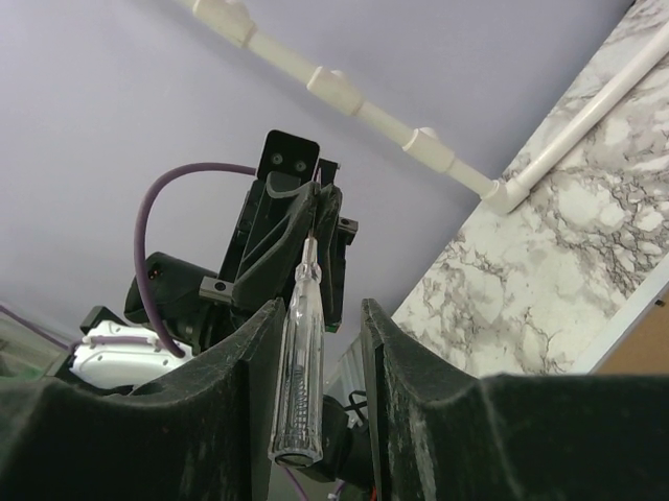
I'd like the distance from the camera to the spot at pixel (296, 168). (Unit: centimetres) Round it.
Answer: 31 centimetres
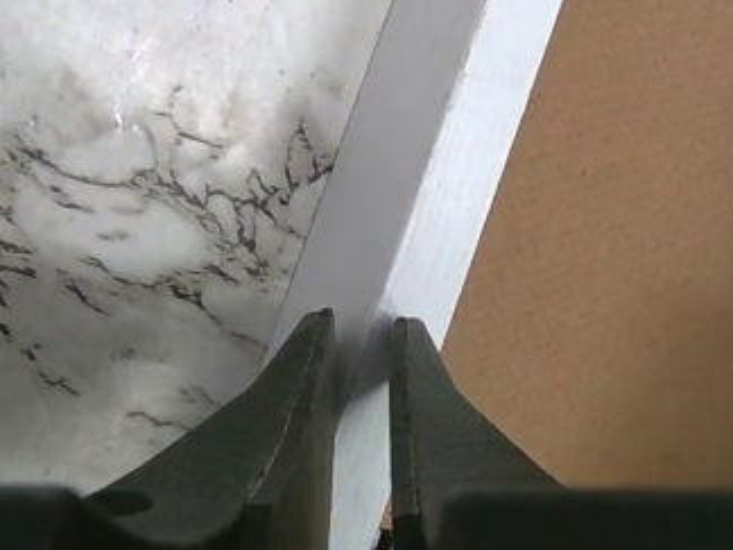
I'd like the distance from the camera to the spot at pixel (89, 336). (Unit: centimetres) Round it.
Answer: 15 centimetres
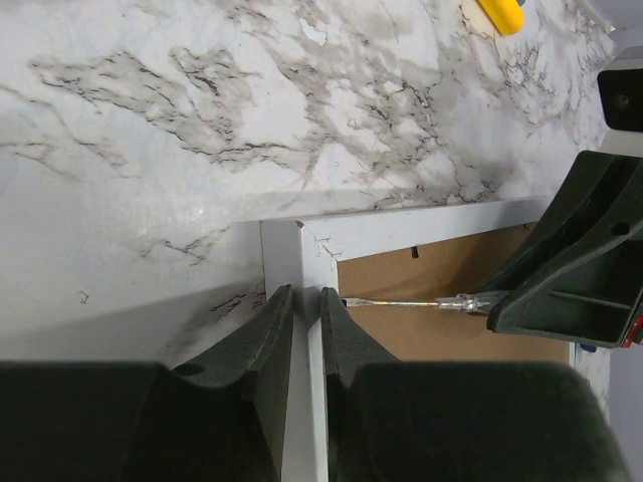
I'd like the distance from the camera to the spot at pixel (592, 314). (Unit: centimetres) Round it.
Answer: 21 centimetres
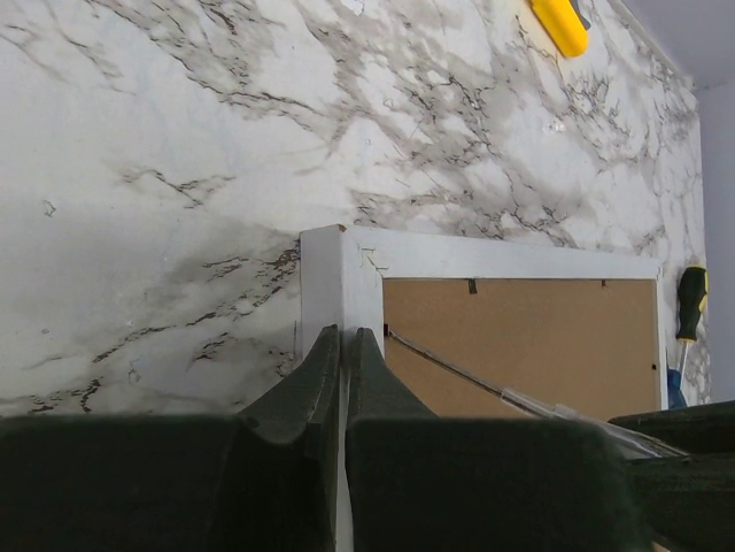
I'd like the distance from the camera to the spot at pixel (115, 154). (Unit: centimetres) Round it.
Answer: 13 centimetres
